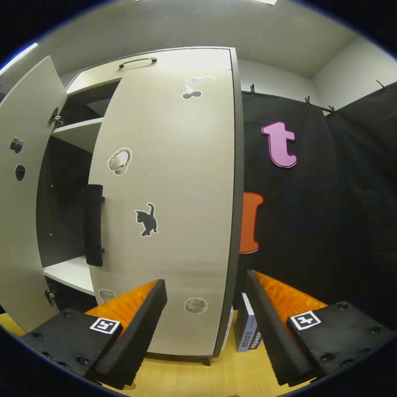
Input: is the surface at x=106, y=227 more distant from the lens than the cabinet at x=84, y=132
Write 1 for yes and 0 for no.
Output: 0
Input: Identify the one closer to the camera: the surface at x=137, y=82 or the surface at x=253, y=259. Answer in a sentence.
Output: For the surface at x=137, y=82 versus the surface at x=253, y=259, closer to the camera is the surface at x=137, y=82.
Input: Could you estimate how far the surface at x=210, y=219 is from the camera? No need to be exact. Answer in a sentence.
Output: From the lens, the surface at x=210, y=219 is about 28 cm away.
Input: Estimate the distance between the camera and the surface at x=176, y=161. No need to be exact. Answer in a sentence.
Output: Seen from the camera, the surface at x=176, y=161 lies at a depth of 28 cm.
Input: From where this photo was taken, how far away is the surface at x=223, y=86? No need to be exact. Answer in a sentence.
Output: In camera coordinates, the surface at x=223, y=86 has a depth of 30 cm.
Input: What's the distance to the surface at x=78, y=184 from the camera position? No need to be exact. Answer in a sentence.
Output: From the look of it, the surface at x=78, y=184 is 52 cm from the camera.
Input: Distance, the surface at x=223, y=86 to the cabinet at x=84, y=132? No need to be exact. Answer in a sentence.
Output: Measured in 3D, the distance from the surface at x=223, y=86 to the cabinet at x=84, y=132 is 39 cm.
